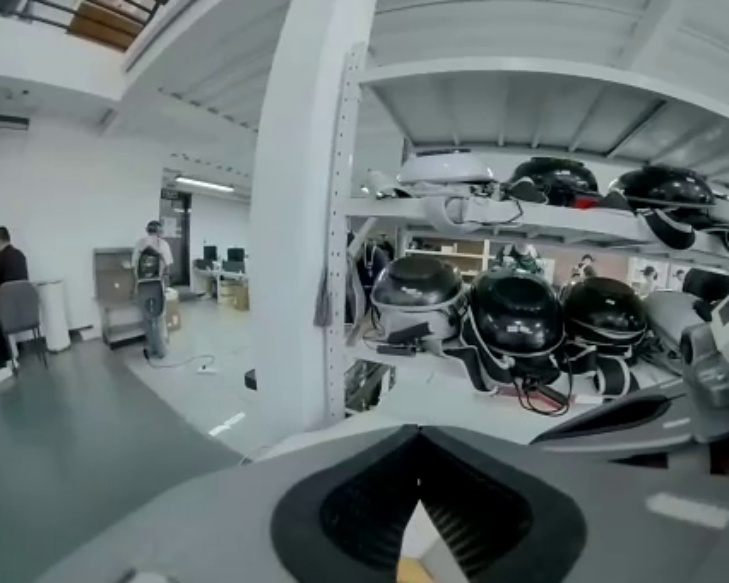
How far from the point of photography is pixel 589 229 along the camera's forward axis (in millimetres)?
446

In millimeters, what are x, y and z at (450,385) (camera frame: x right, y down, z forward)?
(451, 506, 1269)

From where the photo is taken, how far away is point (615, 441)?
0.078 m

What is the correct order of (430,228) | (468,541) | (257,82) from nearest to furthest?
1. (468,541)
2. (430,228)
3. (257,82)

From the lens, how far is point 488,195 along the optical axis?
23.51 inches

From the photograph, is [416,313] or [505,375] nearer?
[505,375]

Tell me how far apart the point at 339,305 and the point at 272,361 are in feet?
0.915

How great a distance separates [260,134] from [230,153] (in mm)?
3938

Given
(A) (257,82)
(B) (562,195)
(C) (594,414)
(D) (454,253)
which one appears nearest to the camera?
(C) (594,414)

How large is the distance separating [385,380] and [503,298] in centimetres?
94.9

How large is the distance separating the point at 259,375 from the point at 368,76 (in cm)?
99.4

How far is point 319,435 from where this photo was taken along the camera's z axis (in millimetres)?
690

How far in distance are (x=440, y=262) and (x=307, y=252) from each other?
1.390ft

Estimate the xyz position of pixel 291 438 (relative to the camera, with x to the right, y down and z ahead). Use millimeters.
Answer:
(-217, 410, 673)

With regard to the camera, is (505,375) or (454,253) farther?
(454,253)

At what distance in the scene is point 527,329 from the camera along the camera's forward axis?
21.85 inches

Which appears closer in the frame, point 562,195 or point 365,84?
point 562,195

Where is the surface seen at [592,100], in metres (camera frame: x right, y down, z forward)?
(0.651, -0.604, 0.490)

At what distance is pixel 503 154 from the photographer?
3.215 feet

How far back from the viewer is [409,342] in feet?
2.176

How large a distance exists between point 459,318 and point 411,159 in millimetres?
499

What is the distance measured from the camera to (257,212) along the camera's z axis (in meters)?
0.755

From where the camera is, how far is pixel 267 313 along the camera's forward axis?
0.777 meters
